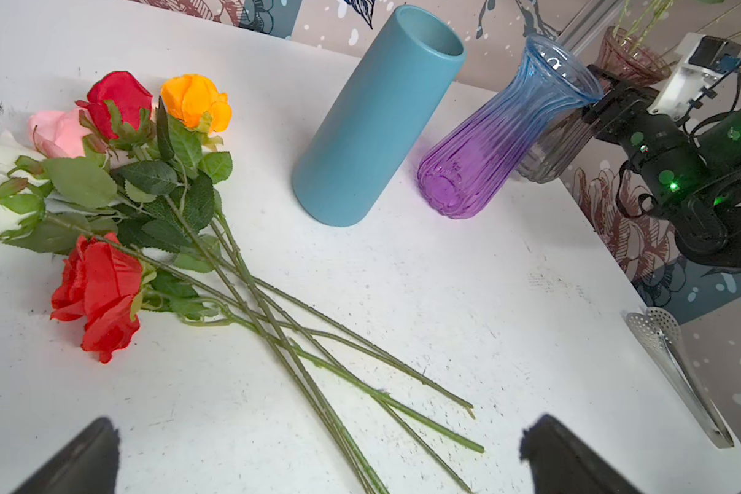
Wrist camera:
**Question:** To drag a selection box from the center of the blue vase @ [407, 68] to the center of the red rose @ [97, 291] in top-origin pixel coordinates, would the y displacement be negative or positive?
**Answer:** Positive

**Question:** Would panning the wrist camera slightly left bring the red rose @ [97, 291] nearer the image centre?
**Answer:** Yes

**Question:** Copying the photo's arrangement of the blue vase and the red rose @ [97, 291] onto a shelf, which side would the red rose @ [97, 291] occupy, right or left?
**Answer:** Left

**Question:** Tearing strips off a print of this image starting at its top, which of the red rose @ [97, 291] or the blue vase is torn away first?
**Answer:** The blue vase

